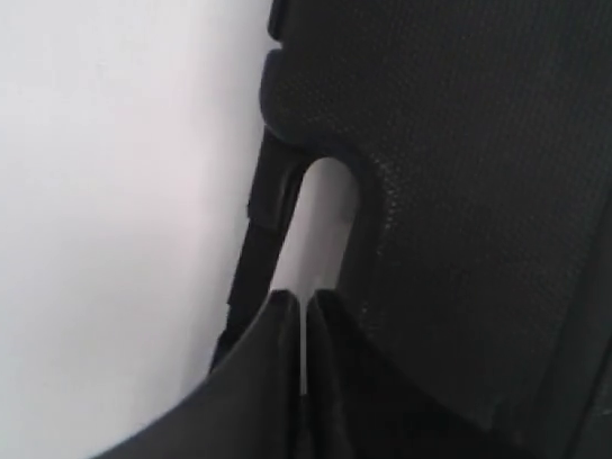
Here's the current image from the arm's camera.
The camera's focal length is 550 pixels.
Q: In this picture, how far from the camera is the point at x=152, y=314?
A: It's 24.8 centimetres away.
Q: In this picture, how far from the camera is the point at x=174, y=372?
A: It's 25.0 centimetres away.
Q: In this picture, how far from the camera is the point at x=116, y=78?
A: It's 23.3 centimetres away.
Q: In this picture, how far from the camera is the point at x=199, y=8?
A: It's 21.8 centimetres away.
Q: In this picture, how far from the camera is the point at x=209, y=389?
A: It's 7.8 centimetres away.
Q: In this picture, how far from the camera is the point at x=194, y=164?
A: It's 23.0 centimetres away.
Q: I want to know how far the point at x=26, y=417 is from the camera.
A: Around 27.6 centimetres.
